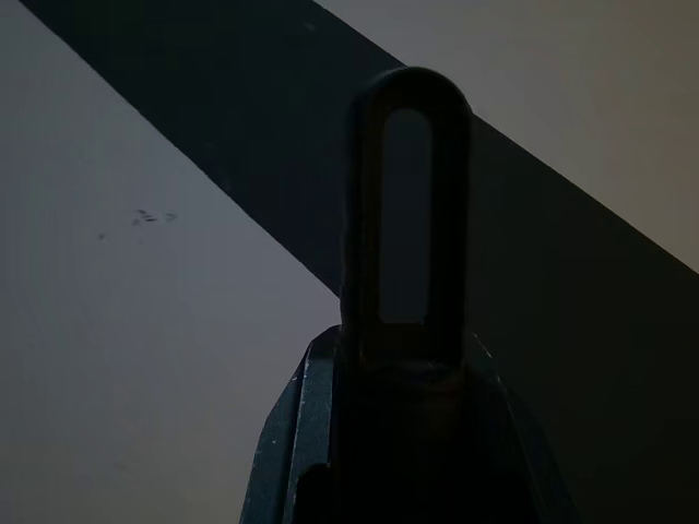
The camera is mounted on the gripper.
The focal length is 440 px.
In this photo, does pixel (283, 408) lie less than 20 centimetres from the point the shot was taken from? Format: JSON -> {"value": true}
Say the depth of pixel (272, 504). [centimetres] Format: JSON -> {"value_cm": 6.0}
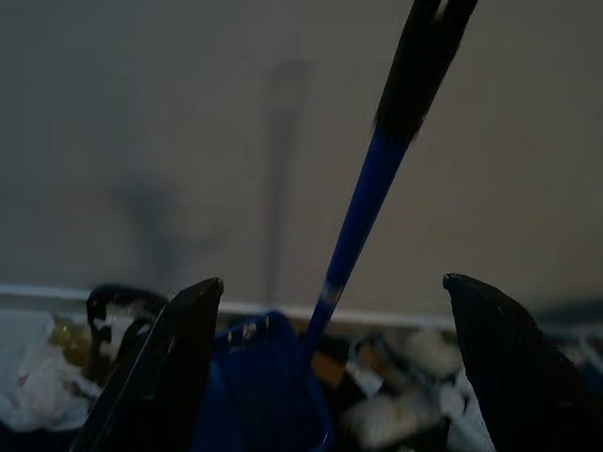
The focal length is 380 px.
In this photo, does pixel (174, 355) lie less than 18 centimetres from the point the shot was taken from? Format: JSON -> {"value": true}
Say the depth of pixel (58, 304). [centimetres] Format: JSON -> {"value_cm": 64.5}
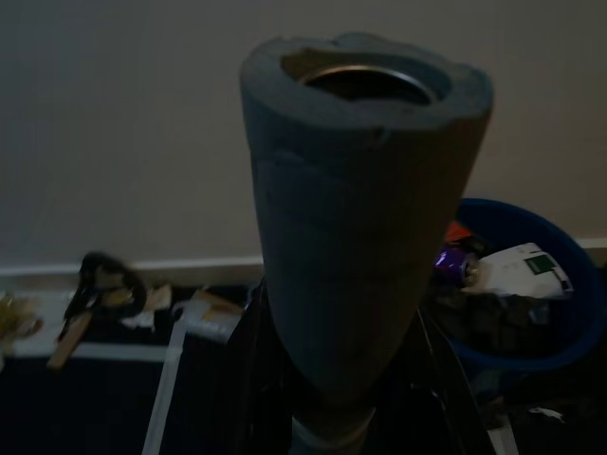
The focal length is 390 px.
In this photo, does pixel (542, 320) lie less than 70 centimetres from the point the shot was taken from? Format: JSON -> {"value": true}
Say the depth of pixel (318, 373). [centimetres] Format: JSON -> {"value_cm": 6.5}
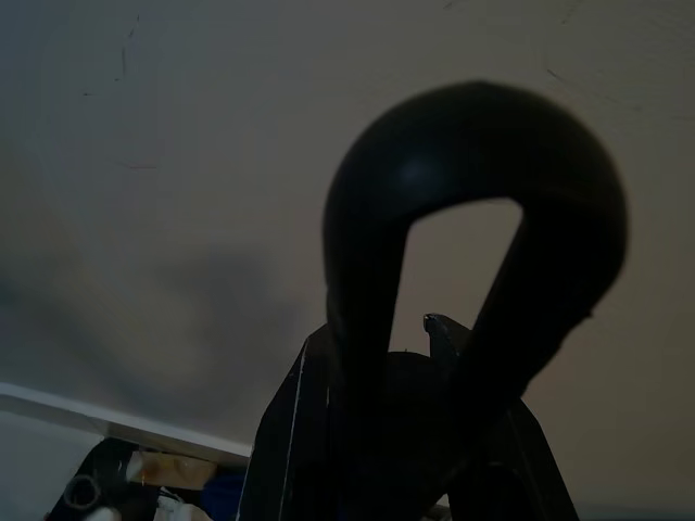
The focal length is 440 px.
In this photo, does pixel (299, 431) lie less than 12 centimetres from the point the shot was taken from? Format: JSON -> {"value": true}
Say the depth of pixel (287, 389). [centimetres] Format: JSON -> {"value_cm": 7.9}
